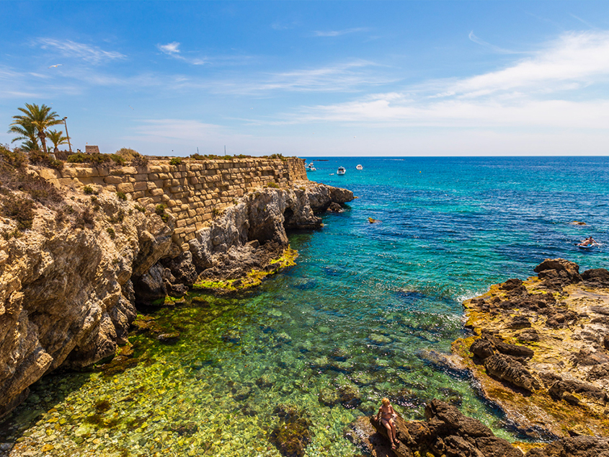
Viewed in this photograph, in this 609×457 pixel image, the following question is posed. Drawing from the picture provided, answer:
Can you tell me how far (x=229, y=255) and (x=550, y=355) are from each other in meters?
19.2

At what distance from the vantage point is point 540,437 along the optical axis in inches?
404

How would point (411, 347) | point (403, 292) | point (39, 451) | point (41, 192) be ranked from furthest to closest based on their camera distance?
point (403, 292) > point (411, 347) > point (41, 192) > point (39, 451)

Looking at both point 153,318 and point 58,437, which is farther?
point 153,318

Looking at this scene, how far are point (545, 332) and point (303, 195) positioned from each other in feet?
88.4

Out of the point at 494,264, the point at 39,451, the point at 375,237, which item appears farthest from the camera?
the point at 375,237

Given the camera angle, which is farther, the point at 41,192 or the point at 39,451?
the point at 41,192

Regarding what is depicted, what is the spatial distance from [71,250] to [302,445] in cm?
1064

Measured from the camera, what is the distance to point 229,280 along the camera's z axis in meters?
22.0

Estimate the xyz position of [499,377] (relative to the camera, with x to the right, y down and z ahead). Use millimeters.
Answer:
(7711, 5895, 12895)

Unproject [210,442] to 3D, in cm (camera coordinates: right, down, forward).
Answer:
(-285, 648, 996)

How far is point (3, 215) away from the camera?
34.1 ft

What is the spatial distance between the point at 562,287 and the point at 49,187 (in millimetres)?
27918

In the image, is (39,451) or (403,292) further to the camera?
(403,292)

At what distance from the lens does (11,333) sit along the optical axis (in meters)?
9.71

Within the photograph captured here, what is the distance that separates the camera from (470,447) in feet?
30.9

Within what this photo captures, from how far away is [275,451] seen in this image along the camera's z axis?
32.0 ft

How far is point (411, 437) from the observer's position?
33.0ft

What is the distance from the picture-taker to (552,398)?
39.0 feet

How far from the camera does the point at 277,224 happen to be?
30325 mm

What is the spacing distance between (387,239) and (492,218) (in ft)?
60.7

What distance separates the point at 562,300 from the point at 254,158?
25.8 meters

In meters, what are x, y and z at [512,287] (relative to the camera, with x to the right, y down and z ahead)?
(13.25, 3.75, 20.77)
